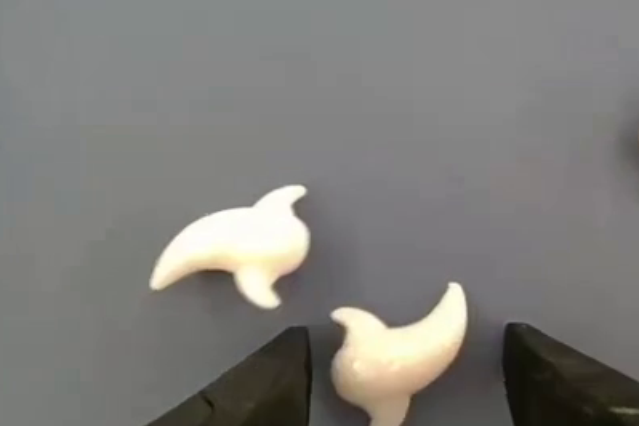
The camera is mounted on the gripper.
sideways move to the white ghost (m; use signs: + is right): -0.004
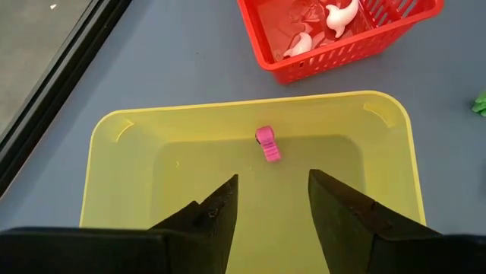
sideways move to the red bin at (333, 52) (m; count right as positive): 0.048
